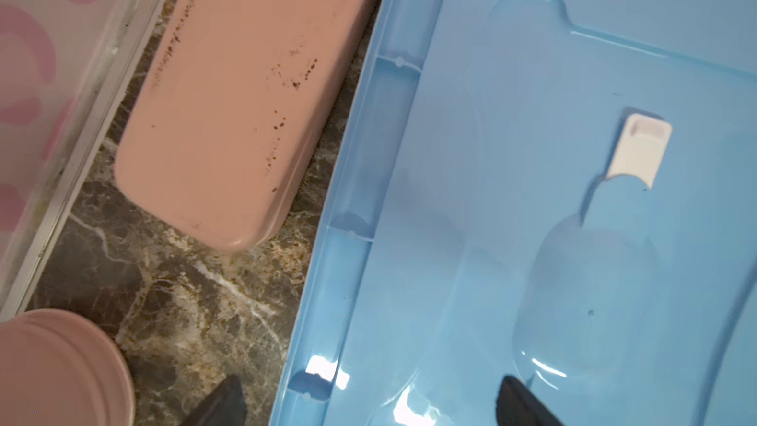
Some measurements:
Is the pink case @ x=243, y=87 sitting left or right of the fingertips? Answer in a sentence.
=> The pink case @ x=243, y=87 is positioned to the gripper's left.
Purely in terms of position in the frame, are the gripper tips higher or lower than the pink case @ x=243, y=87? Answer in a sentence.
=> The gripper tips are lower in the frame.
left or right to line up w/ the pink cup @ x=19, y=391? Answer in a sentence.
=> In this image, the pink cup @ x=19, y=391 sits on the gripper's left.
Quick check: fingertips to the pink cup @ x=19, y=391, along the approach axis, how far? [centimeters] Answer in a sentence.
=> The remaining forward travel before the fingers are even with the pink cup @ x=19, y=391 is 2.4 cm.
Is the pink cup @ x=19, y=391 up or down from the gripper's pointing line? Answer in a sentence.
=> In the gripper frame, pointing straight at the pink cup @ x=19, y=391 requires the gripper to move down.
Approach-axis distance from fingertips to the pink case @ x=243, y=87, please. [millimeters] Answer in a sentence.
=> To be level with the pink case @ x=243, y=87, the gripper must still advance 74 mm.
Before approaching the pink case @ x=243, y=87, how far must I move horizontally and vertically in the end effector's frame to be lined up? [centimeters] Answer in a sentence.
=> To center the pink case @ x=243, y=87 on the tool axis, the gripper moves 4.7 cm to the left and 7.1 cm up.
